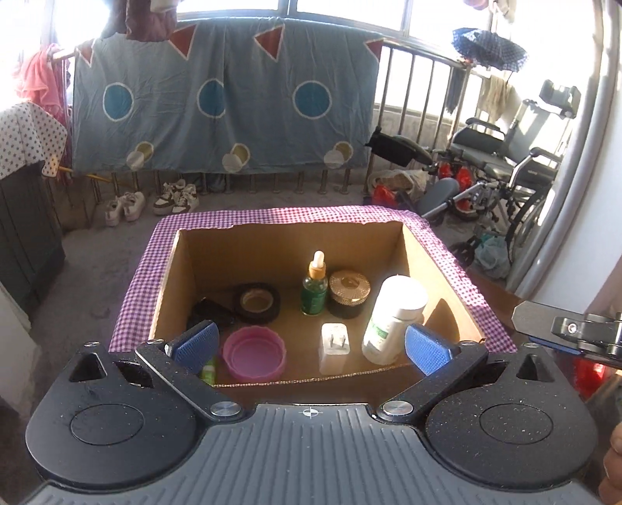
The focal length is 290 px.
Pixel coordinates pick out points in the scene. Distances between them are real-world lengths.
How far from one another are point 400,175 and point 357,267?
1278 mm

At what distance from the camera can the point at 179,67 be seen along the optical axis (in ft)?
3.549

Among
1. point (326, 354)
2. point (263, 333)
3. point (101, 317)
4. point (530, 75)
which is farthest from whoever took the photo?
point (530, 75)

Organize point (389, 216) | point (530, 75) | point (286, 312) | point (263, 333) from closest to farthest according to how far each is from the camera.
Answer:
point (263, 333)
point (286, 312)
point (389, 216)
point (530, 75)

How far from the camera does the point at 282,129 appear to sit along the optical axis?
55.07 inches

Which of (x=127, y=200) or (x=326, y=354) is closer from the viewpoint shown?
(x=326, y=354)

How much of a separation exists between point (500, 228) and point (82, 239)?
205.8 cm

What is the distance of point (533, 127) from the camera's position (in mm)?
1103

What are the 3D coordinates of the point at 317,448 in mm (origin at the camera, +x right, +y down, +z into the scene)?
(1, 39, 49)

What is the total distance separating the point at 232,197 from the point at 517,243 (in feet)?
4.808

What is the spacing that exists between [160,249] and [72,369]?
43.8 cm

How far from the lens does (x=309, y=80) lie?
4.137 ft

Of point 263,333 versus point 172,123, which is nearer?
point 263,333

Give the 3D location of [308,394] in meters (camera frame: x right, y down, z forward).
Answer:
(-0.003, 0.107, 0.207)

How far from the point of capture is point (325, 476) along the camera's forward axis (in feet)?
0.137

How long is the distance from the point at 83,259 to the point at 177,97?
34.99 inches

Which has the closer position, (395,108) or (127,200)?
(127,200)

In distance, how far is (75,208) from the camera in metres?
1.242

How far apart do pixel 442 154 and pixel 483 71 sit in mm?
786

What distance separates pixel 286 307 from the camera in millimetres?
381

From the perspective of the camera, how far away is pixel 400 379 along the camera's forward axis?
8.77 inches

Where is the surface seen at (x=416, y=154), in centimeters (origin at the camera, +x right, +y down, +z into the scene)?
(44.4, -43.4, 113.6)

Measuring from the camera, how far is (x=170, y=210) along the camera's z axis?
1.325 meters
